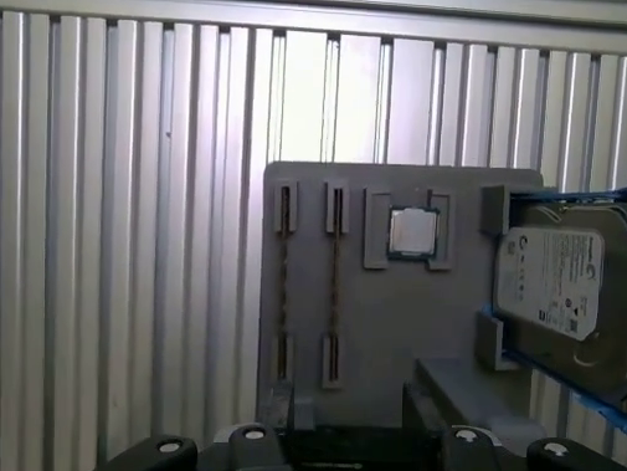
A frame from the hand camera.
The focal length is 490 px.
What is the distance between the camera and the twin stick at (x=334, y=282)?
35.6 cm.
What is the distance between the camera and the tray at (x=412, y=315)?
36.2 cm.
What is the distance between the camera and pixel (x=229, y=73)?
35.5 cm.
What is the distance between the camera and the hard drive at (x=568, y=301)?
26.9 cm.
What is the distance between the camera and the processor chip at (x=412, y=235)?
34.8 cm.
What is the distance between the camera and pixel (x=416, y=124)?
36.3 cm.
